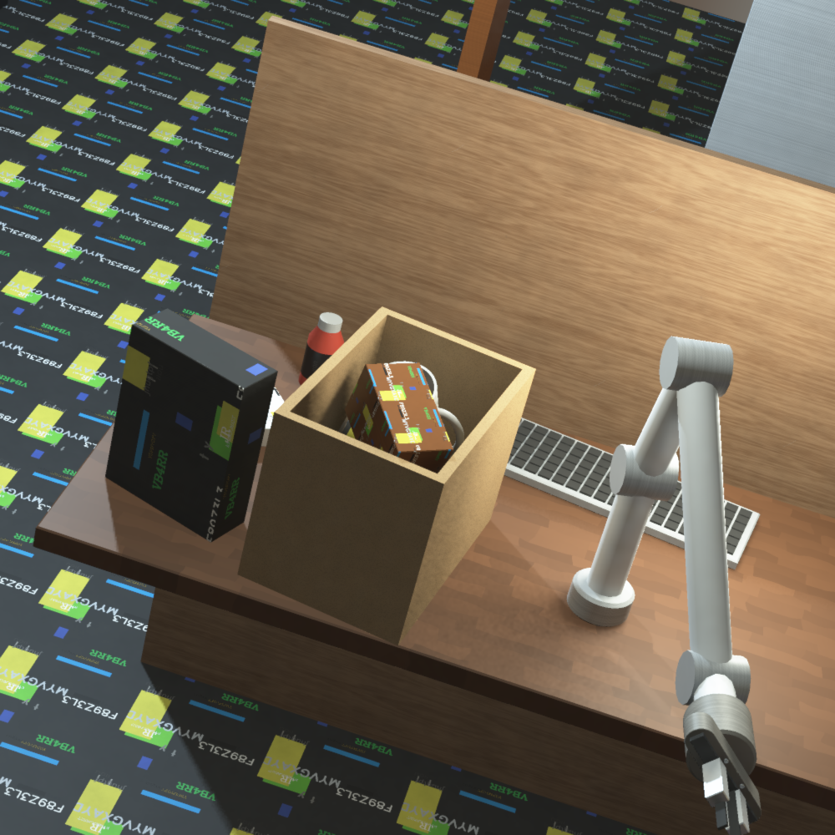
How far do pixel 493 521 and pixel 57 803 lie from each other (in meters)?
0.883

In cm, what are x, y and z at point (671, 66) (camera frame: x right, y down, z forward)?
(77.1, -106.5, 606.0)

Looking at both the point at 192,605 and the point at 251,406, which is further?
the point at 192,605

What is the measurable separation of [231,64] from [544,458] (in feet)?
9.830

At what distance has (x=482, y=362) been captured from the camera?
2.339 meters

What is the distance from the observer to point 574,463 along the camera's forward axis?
2.567 metres

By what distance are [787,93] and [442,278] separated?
1.479m

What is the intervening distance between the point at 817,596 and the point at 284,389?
2.380 ft

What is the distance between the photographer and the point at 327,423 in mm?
2299

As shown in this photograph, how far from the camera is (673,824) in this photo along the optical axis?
10.246ft

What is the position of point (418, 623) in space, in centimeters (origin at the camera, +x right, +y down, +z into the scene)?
(0.1, 23.1, 223.8)

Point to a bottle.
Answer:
[321, 344]

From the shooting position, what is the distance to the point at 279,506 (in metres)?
2.174

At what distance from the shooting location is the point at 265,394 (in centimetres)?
221.5

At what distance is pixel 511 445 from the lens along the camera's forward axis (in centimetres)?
237.8

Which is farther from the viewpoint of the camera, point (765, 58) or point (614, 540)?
point (765, 58)

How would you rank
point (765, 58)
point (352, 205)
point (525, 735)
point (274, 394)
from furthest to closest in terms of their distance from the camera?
1. point (765, 58)
2. point (525, 735)
3. point (352, 205)
4. point (274, 394)

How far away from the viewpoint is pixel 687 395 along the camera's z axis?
209.7 centimetres
